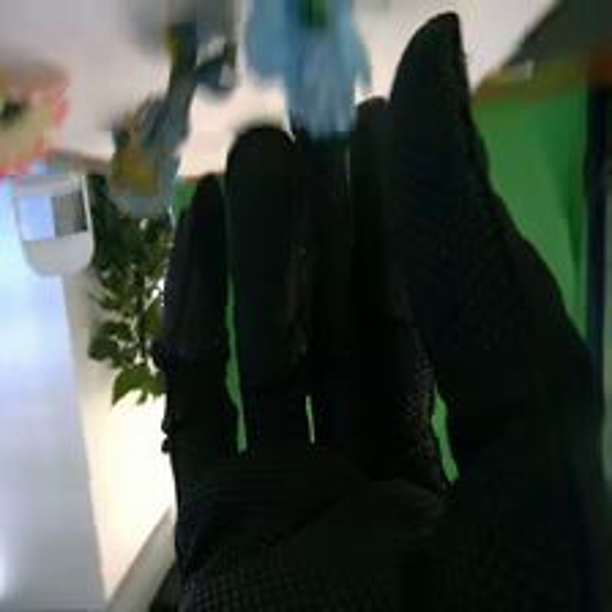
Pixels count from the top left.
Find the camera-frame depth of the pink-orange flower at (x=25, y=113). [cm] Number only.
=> 13.0
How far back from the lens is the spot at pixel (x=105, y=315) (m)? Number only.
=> 2.326
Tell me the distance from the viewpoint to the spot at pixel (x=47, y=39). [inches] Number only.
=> 4.5
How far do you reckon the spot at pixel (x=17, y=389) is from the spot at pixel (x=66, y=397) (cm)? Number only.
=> 33.3
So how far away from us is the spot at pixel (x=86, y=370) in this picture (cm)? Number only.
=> 226.8
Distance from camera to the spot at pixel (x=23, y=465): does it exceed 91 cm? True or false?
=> True.
